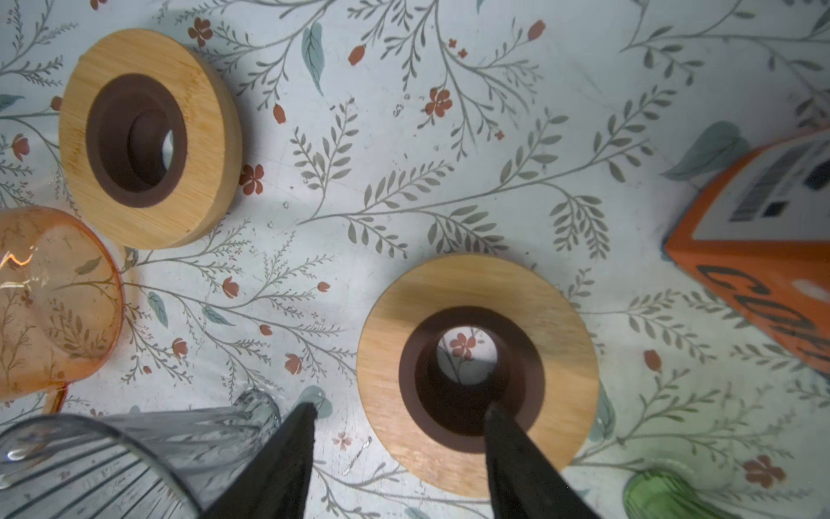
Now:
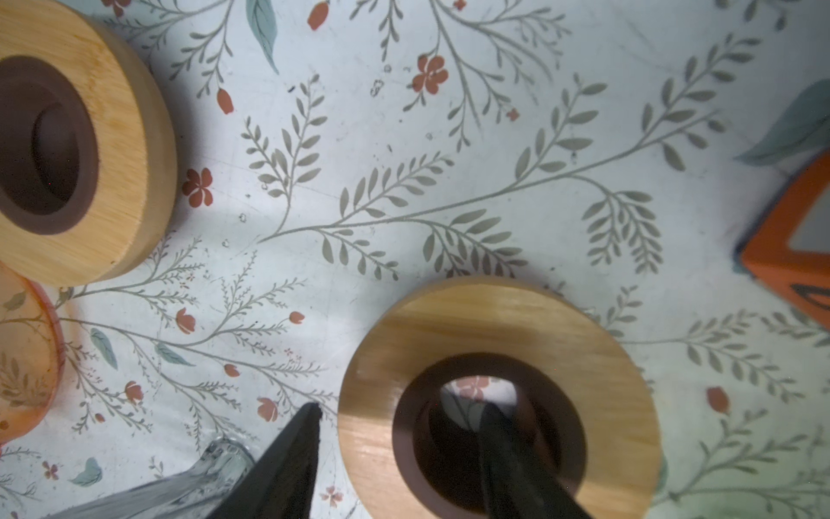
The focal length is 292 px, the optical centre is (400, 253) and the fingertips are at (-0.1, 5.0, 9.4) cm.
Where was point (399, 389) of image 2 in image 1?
[406, 334]
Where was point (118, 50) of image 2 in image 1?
[209, 73]
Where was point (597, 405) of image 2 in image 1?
[554, 348]
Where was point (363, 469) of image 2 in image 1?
[375, 400]
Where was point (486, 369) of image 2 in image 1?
[472, 319]
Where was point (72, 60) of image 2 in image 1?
[175, 79]
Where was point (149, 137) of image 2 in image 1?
[228, 137]
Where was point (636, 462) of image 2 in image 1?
[580, 392]
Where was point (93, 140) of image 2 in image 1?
[184, 137]
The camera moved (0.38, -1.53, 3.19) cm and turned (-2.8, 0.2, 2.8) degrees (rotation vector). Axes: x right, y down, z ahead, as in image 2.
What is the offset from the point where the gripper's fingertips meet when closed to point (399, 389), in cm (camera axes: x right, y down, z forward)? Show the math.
Same point in image 1: (406, 334)
Lens distortion: small
With the camera's turn undone = (406, 334) rotated by (2.8, -0.2, -2.8) degrees = (408, 318)
Shift in y = 318 - 389 = -71 px
Pixels from centre = 318 - 253 = 65 px
Depth = (focal length * move down - pixels from centre * move ahead) / shift = (292 * (-1.53) - 65 * 3.19) / (-71) = (-446.76 - 207.35) / (-71) = -654.11 / (-71) = 9.2 cm
Right of the camera ≈ 0.0 cm
Down from the camera ≈ 4.0 cm
From the fingertips = (right, down, depth) - fingertips = (0.0, 4.0, 9.2) - (-0.1, 5.0, 9.4) = (0.1, -1.0, -0.2) cm
Between the fingers? maybe
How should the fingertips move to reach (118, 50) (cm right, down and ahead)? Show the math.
Same point in image 1: (209, 73)
Lens distortion: small
With the camera's turn undone = (209, 73) rotated by (2.8, -0.2, -2.8) degrees = (192, 62)
Shift in x = 192 - 118 = 74 px
Pixels from centre = 192 - 400 = -208 px
Depth = (focal length * move right - pixels from centre * move ahead) / shift = (292 * 0.38 - (-208) * 3.19) / 74 = (110.96 - (-663.52)) / 74 = 774.48 / 74 = 10.5 cm
Right of the camera ≈ -10.2 cm
Down from the camera ≈ -6.9 cm
From the fingertips = (right, down, depth) - fingertips = (-10.2, -6.9, 10.5) - (-0.1, 5.0, 9.4) = (-10.1, -11.9, 1.1) cm
Between the fingers? no
